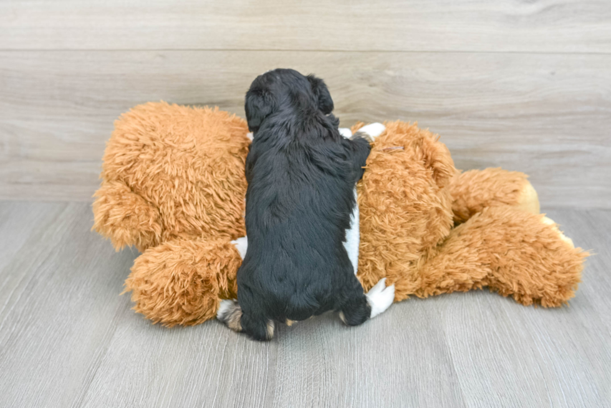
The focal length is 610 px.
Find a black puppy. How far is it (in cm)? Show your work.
Position in the image: (297, 209)
Opposite edges: (289, 323), (298, 73)
Size in pixels = sqrt((298 - 289)^2 + (323 - 73)^2) = 250 px
Real size: about 24.5 cm
Depth = focal length * real size / size in pixels = 610 * 24.5 / 250 = 59.8 cm
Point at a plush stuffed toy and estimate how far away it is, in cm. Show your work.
Position in the image: (396, 218)
Opposite edges: (96, 196), (583, 252)
Size in pixels = sqrt((583 - 96)^2 + (252 - 196)^2) = 490 px
Real size: about 53.0 cm
Depth = focal length * real size / size in pixels = 610 * 53.0 / 490 = 66.0 cm
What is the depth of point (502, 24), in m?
0.730
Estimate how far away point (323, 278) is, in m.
0.583
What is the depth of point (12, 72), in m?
0.787
